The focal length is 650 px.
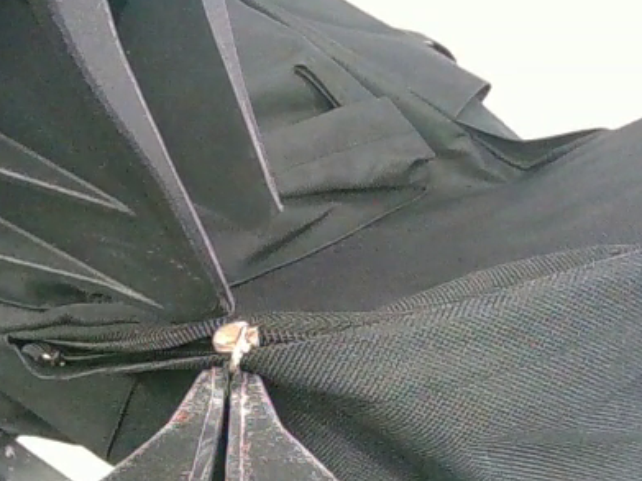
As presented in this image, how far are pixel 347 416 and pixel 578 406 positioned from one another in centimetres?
5.6

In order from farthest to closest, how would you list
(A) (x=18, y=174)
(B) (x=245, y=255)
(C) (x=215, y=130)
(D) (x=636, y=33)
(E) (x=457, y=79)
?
(D) (x=636, y=33), (E) (x=457, y=79), (B) (x=245, y=255), (C) (x=215, y=130), (A) (x=18, y=174)

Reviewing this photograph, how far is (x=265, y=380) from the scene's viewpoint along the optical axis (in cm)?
13.8

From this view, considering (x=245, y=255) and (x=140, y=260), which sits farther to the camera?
(x=245, y=255)

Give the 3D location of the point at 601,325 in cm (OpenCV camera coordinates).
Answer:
(6.5, 2.0, 15.4)

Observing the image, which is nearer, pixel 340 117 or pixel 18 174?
pixel 18 174

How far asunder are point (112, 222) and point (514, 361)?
0.309ft

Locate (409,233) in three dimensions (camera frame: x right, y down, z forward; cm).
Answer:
(4.2, -0.3, 31.7)

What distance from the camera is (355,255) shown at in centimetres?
31.0

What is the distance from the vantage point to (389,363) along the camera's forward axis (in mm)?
142

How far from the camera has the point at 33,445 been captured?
355mm

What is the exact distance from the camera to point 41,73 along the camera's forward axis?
0.116 meters

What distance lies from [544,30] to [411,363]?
39.5 centimetres

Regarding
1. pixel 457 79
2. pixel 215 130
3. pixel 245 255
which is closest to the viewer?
pixel 215 130

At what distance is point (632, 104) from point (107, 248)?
419 millimetres

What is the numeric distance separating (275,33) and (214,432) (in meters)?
0.278

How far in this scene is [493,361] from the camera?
0.146 metres

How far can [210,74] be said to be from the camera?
162mm

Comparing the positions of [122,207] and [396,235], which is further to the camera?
[396,235]

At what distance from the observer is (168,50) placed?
16.0 cm

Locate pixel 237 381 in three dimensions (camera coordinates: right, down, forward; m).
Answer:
(-0.018, 0.030, 0.134)

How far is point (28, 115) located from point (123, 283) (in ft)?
0.140

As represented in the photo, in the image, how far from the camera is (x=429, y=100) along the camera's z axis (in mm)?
347
